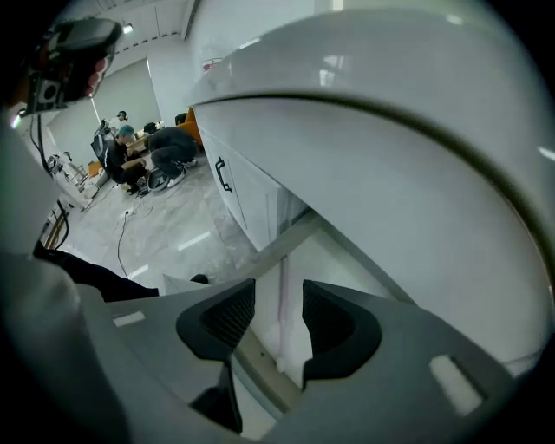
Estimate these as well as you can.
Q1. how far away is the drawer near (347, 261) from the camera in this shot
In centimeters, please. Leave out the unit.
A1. 20.0

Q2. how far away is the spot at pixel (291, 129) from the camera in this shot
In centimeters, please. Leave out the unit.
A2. 9.7

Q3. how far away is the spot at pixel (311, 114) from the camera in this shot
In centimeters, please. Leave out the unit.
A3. 7.4

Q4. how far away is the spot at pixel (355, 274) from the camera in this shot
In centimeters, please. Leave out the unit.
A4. 18.7

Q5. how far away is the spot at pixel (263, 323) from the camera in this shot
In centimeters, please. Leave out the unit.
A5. 17.1

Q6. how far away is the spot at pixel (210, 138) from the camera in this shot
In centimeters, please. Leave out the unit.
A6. 37.1

